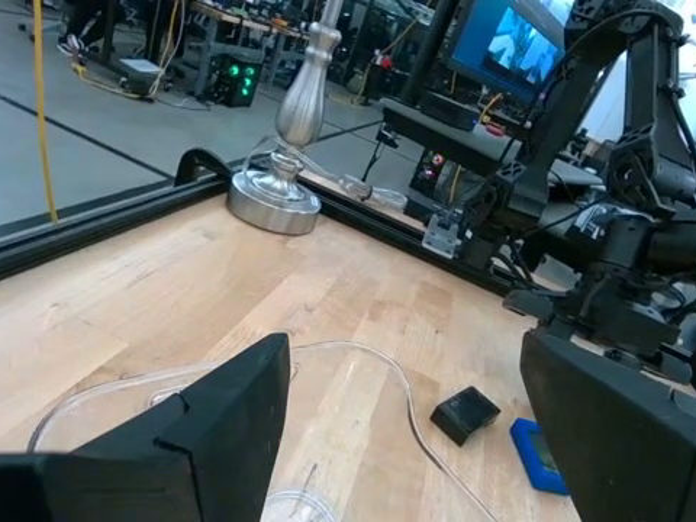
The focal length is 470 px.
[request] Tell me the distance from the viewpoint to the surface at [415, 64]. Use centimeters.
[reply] 116.0 cm
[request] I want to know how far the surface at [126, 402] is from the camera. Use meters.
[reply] 0.304 m
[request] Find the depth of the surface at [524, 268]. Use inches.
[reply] 28.3 in
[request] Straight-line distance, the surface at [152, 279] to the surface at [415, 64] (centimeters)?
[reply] 95.1 cm
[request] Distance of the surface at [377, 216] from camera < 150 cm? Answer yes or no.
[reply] yes
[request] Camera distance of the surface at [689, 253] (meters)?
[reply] 0.386 m
